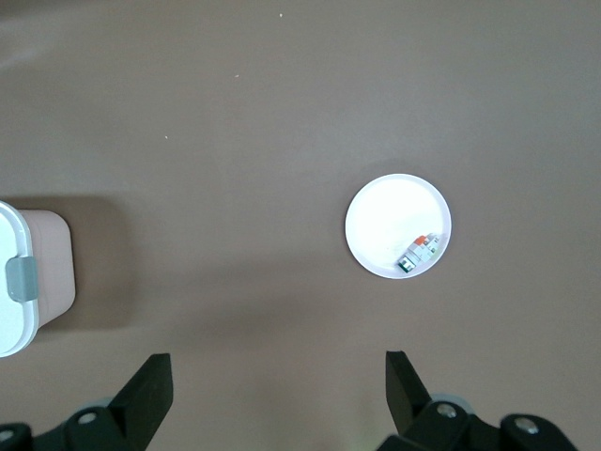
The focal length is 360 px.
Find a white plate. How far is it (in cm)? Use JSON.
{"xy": [397, 209], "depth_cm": 64.4}
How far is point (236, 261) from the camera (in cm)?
67.1
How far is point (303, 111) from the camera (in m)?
0.643
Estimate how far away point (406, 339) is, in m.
0.671
